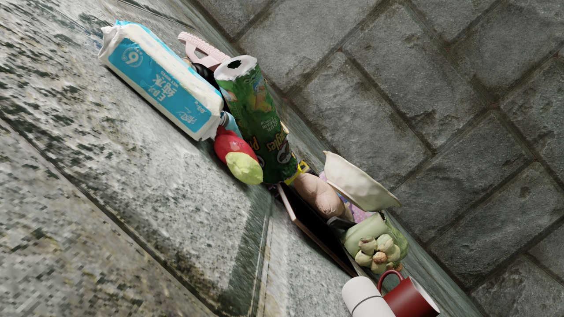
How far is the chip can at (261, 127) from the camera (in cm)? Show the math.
Edge pixels: (230, 58), (283, 181)
True size parallel to the image plane ≈ 22.0 cm
Size in pixels = √((283 − 230)² + (181 − 58)²) = 134 px
Focal length ≈ 400 px
Distance from the camera = focal length × true size ÷ size in pixels = 400 × 22.0 ÷ 134 = 65.7 cm
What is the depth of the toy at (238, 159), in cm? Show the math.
Edge pixels: (217, 128), (262, 182)
True size parallel to the image plane ≈ 11.0 cm
Size in pixels = √((262 − 217)² + (182 − 128)²) = 70 px
Distance from the camera = focal length × true size ÷ size in pixels = 400 × 11.0 ÷ 70 = 62.9 cm
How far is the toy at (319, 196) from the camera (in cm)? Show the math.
Edge pixels: (300, 173), (351, 220)
True size parallel to the image plane ≈ 16.5 cm
Size in pixels = √((351 − 300)² + (220 − 173)²) = 69 px
Distance from the camera = focal length × true size ÷ size in pixels = 400 × 16.5 ÷ 69 = 95.7 cm
